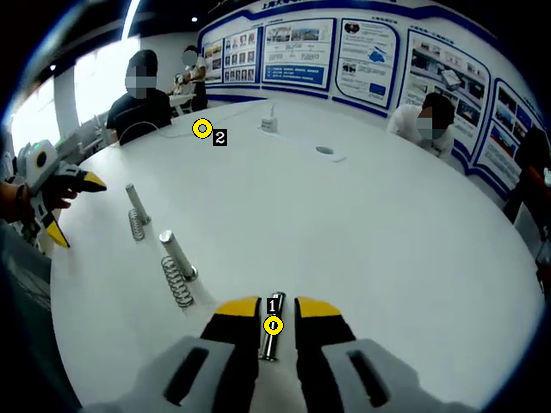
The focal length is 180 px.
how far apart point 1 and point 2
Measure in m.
0.55
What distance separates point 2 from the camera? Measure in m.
0.48
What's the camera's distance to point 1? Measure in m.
0.12
